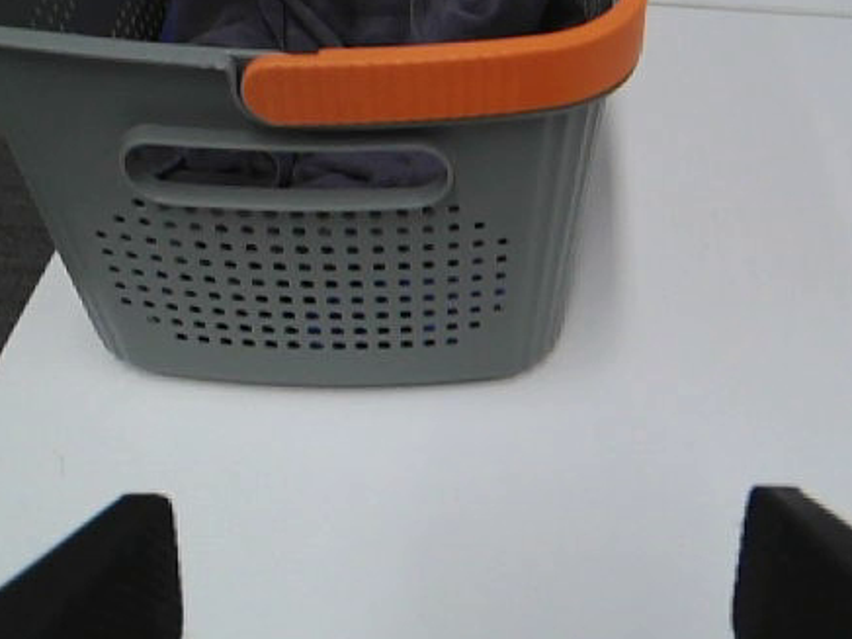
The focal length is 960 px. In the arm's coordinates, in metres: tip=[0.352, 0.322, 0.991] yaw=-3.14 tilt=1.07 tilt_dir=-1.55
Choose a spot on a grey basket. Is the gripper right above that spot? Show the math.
Grey basket: at (323, 280)
Spot straight below the gripper: below the image
Error right in the image ≈ -0.056 m
Error up in the image ≈ 0.214 m
Image right, in the arm's axes = (cos(yaw), sin(yaw)) = (cos(-3.14), sin(-3.14)) = (-1.000, -0.002)
Image up, in the arm's axes = (-sin(yaw), cos(yaw)) = (0.002, -1.000)
Move = error right · image right + error up · image up = -0.056 · (-1.000, -0.002) + 0.214 · (0.002, -1.000) = (0.056, -0.214) m
Target = tip + move = (0.352, 0.322) + (0.056, -0.214) = (0.408, 0.108) m
Distance to move = √(0.056² + (-0.214)²) = 0.221 m
Lined up (within 0.02 m)? 0.221 ≥ 0.02, so no
